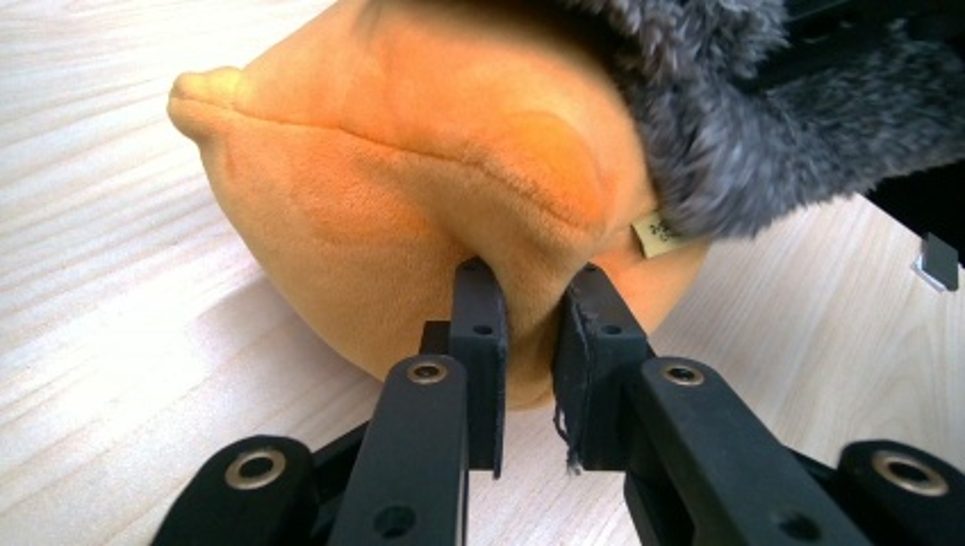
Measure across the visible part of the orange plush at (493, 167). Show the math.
Physical size ≈ 8.8 cm
Opposite edges: (276, 286), (622, 97)
Size in pixels = √((622 - 276)² + (286 - 97)²) = 394 px
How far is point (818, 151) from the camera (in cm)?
11.8
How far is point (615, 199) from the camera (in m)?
0.092
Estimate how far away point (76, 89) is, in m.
0.185
